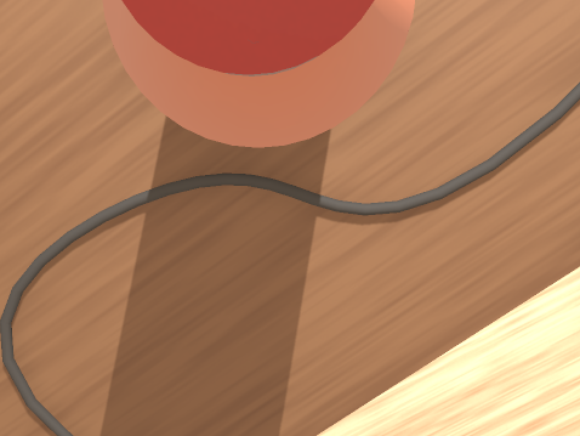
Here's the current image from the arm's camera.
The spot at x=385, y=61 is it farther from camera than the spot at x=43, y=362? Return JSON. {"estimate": false}
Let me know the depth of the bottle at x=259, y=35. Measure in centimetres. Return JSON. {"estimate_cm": 6.9}
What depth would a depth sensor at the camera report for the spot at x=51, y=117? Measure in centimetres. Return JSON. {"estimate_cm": 22.9}
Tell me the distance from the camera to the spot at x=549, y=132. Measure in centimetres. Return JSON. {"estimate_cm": 23.5}
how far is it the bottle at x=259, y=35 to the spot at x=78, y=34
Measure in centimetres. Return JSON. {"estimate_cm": 17.5}
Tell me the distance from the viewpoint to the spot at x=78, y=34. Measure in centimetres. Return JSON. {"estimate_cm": 22.4}
